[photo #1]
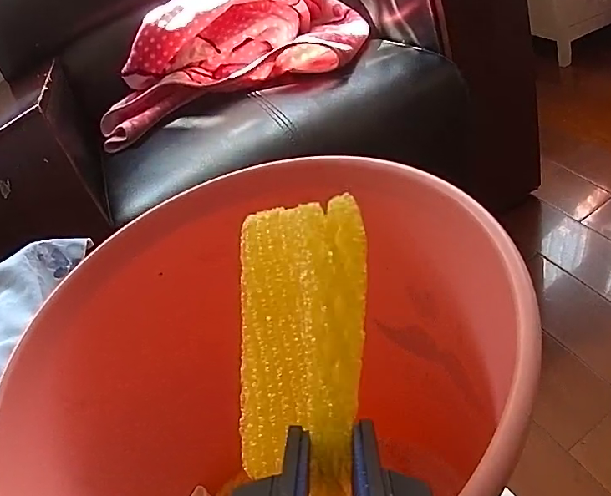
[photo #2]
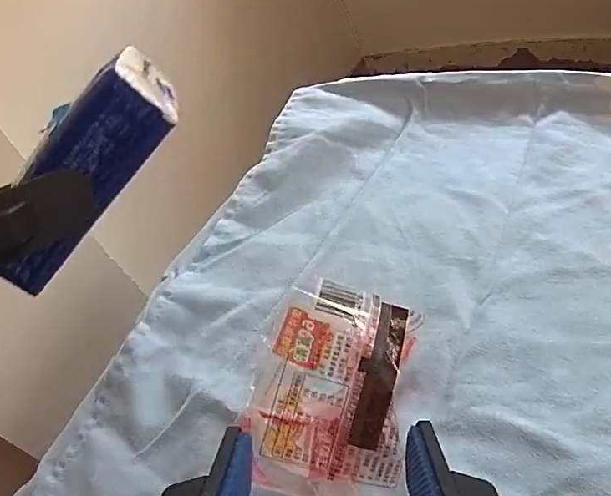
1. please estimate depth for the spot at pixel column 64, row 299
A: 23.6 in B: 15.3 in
A
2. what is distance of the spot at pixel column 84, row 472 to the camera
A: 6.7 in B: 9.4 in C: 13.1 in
B
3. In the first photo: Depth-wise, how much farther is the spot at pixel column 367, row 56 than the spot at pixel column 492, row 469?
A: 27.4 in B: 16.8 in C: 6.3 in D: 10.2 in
A
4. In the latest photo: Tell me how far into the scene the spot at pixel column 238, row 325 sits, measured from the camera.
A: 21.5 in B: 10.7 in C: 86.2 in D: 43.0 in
B
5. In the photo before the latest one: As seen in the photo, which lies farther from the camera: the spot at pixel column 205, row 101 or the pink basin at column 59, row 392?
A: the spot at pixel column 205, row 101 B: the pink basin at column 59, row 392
A
